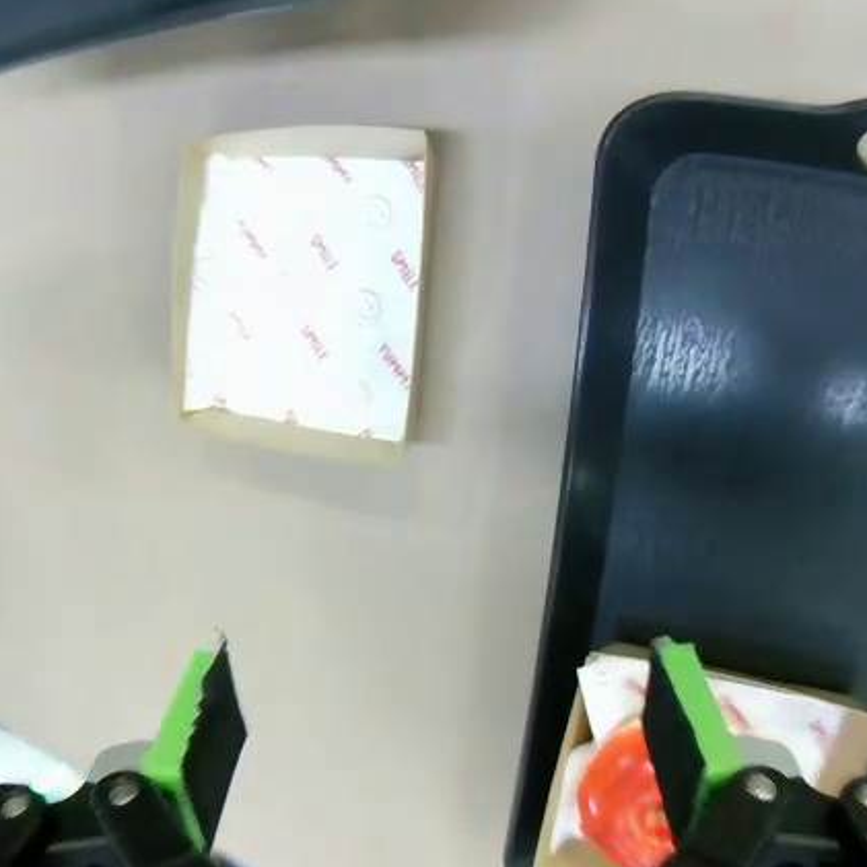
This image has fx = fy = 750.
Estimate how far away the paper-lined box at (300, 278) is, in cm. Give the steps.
Real span ≈ 15.7 cm
Edge pixels: (290, 447), (309, 128)
Span in pixels = √((309 − 290)² + (447 − 128)²) = 320 px
Distance = focal length × real span / span in pixels = 750 × 15.7 / 320 = 36.8 cm
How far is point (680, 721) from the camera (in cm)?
11.0
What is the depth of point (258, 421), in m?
0.38
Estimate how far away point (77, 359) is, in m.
0.43
